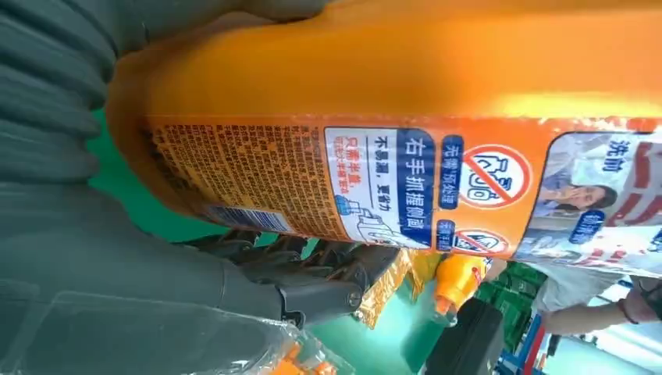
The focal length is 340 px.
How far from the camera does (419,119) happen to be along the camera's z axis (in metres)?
0.076

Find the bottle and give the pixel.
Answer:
(407, 94)
